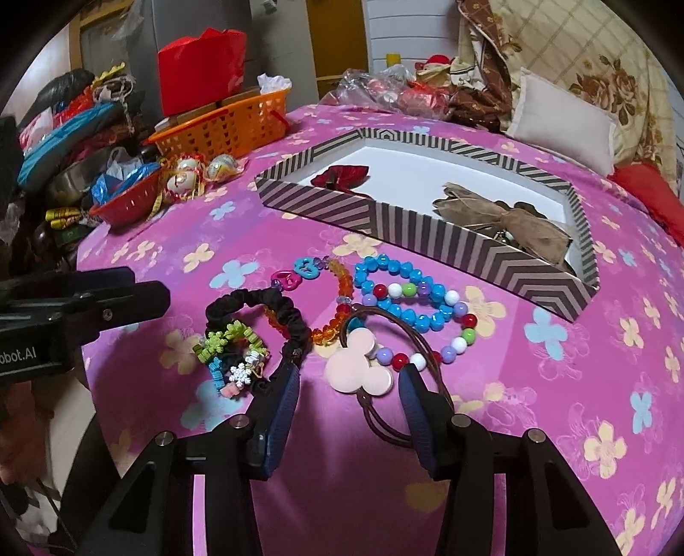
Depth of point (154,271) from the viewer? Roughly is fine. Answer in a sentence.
The depth is 0.23 metres.
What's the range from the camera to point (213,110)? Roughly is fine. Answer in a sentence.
It's roughly 0.35 metres from the lens.
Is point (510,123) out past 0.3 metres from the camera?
Yep.
